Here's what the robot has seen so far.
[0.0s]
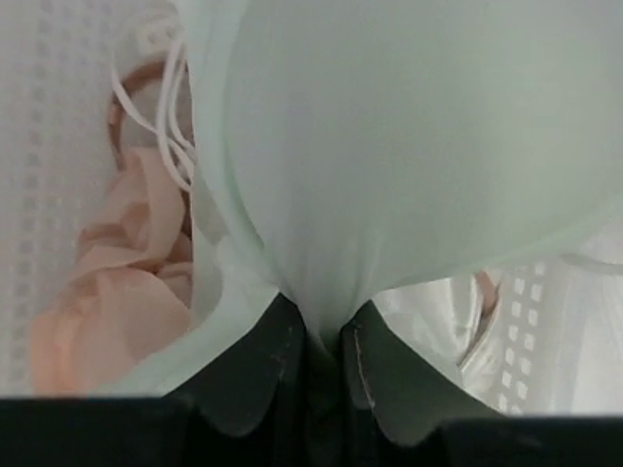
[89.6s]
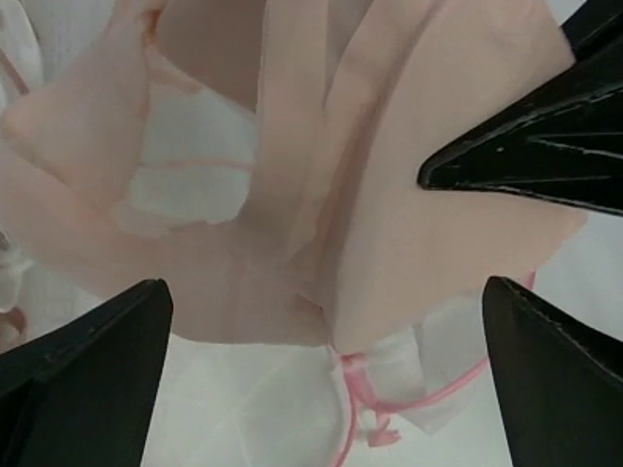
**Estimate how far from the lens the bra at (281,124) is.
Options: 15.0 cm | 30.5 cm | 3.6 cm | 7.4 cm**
15.0 cm

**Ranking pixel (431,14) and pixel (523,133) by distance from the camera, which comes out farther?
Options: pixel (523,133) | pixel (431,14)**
pixel (523,133)

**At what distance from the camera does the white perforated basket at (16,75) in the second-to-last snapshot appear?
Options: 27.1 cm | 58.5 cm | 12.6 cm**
27.1 cm

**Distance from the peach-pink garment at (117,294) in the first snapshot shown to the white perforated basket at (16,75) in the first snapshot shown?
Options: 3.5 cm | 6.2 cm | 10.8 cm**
10.8 cm

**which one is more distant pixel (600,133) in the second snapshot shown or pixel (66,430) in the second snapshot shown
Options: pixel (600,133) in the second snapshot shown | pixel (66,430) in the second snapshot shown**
pixel (600,133) in the second snapshot shown

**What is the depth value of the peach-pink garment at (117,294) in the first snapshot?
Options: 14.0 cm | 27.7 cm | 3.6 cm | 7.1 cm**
27.7 cm

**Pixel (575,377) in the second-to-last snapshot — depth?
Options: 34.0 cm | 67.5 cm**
34.0 cm

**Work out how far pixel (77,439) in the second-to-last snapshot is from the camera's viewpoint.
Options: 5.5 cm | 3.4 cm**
3.4 cm

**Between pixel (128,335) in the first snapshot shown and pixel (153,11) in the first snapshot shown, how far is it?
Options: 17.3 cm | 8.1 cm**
17.3 cm

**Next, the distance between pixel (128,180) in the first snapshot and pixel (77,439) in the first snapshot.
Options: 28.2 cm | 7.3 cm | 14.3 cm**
28.2 cm

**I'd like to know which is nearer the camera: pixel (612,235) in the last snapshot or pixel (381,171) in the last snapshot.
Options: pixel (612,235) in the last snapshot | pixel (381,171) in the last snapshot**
pixel (381,171) in the last snapshot

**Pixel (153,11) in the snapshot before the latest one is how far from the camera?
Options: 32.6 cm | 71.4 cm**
32.6 cm

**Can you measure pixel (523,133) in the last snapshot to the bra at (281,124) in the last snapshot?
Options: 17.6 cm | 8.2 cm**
8.2 cm

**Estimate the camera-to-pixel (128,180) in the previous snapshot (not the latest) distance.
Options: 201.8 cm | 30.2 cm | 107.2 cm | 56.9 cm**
30.2 cm

